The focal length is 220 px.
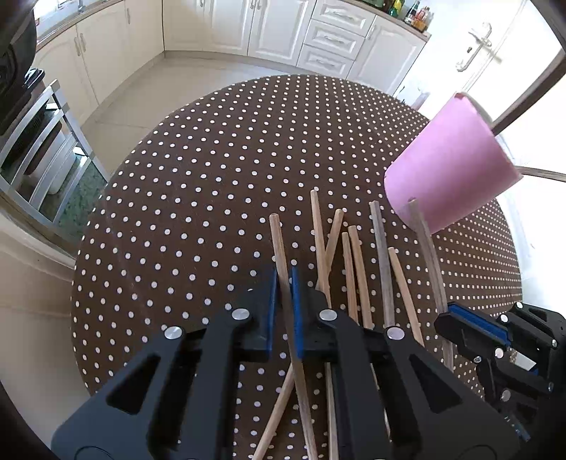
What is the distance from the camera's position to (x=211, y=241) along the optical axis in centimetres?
12.8

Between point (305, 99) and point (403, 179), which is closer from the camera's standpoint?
point (403, 179)

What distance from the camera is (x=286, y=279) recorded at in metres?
0.12

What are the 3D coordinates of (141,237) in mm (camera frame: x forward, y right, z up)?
(119, -92, -12)

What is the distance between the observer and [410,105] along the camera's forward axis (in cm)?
87.6

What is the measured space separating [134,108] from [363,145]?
1.39 meters

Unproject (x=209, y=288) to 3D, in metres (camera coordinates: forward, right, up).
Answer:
(0.116, -0.042, -0.040)

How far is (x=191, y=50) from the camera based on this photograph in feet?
4.18

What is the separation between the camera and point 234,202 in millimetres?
142

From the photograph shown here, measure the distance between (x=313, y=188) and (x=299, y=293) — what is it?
0.287ft

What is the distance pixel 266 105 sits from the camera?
0.19 m

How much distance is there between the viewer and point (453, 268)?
158 millimetres

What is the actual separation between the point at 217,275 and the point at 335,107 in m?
0.20

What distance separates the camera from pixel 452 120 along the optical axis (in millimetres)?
93

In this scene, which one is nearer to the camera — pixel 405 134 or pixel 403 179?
pixel 403 179

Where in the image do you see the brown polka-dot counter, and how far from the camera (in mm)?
[212, 176], 147 mm

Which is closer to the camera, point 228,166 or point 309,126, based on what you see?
point 228,166

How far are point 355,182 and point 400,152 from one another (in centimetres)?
8.5
